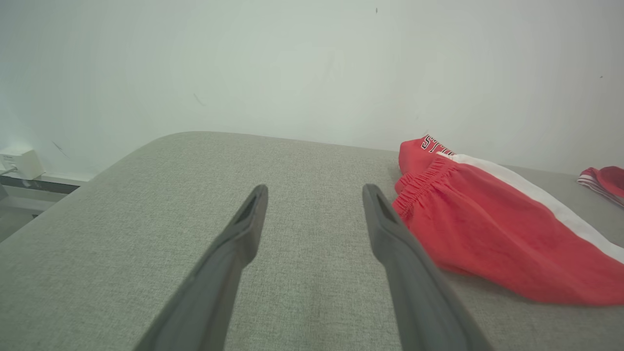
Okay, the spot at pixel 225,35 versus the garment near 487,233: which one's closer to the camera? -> The garment near 487,233.
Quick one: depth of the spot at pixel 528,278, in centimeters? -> Approx. 18.6 cm.
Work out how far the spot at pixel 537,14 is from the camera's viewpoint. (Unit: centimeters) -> Approx. 46.1 cm.
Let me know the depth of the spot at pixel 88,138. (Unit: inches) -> Approx. 24.9 in.
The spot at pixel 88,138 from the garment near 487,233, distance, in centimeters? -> Approx. 89.3 cm.
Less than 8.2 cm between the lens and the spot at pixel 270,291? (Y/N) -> N.
